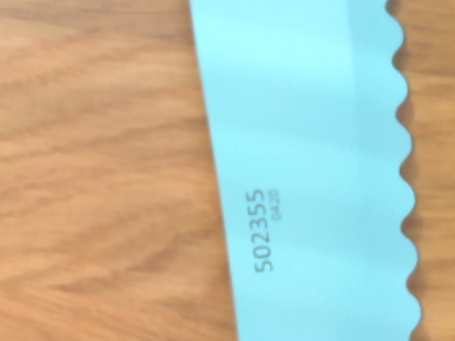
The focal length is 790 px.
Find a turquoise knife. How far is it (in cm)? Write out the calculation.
Position in the image: (296, 38)
Edge pixels: (225, 215), (413, 196)
Size in pixels = √((413 - 225)² + (215 - 196)²) = 189 px
True size ≈ 3.4 cm
Depth = focal length × true size / size in pixels = 790 × 3.4 / 189 = 14.2 cm
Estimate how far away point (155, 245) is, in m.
0.15
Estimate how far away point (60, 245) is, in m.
0.14
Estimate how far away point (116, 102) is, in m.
0.15
